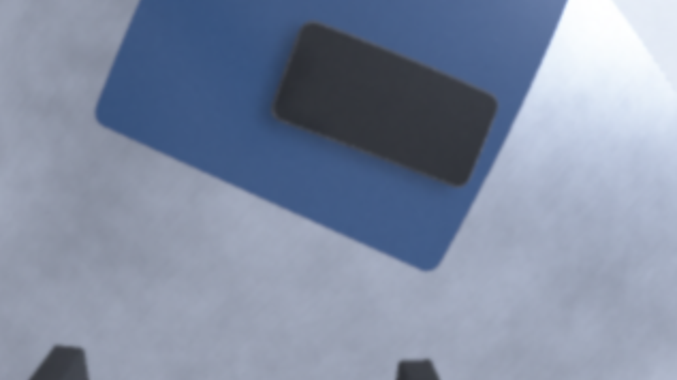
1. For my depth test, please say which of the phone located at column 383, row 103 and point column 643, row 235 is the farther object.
point column 643, row 235
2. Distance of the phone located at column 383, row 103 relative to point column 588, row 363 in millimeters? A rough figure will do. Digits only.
310
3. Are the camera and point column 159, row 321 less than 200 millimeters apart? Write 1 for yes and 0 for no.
0
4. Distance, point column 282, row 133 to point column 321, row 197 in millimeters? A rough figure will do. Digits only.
54
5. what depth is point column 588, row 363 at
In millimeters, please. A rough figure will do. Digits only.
450
